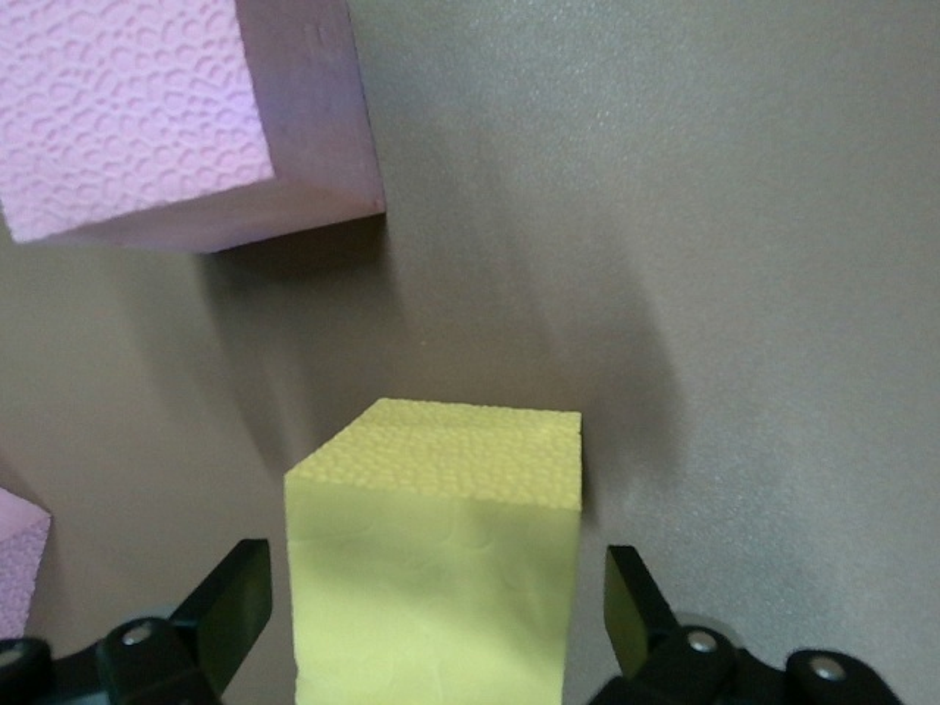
Suppose the yellow block at pixel x=432, y=517 gets packed so it sits right over the light pink block at pixel x=24, y=522. In the photo, does the yellow block at pixel x=432, y=517 move left or right?
Left
If the gripper traveled in a straight line from the camera to each object, which trip would be longer, the light pink block at pixel x=24, y=522 or the yellow block at pixel x=432, y=517?
The light pink block
If I want to set a napkin beside the yellow block at pixel x=432, y=517 on the side away from the light pink block at pixel x=24, y=522, which side of the yellow block at pixel x=432, y=517 is that in the image, right or left?
Right
